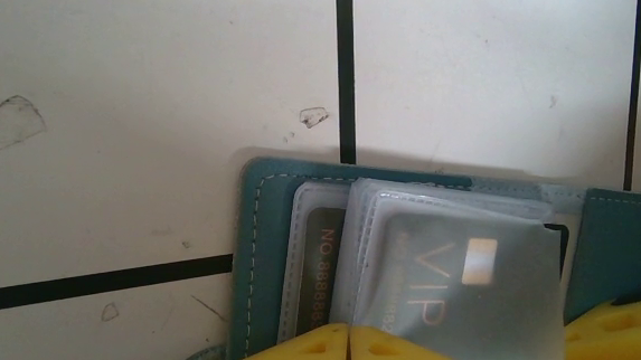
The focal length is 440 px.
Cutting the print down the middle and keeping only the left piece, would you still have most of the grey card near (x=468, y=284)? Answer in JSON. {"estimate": "no"}
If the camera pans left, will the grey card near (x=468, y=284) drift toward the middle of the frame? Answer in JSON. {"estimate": "no"}
